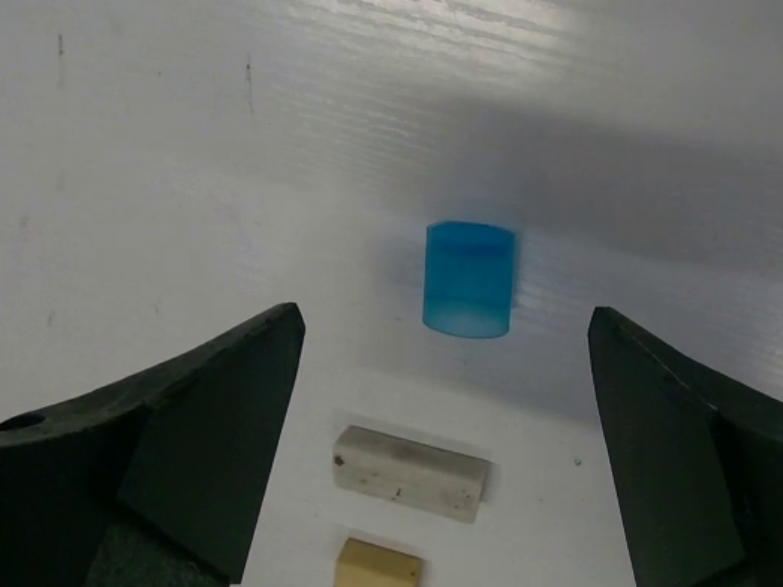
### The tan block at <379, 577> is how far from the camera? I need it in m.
0.227m

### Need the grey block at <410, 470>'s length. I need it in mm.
54mm

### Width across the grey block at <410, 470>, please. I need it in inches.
0.9in

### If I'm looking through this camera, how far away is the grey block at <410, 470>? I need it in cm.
20.6cm

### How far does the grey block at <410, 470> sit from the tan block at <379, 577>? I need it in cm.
5.6cm

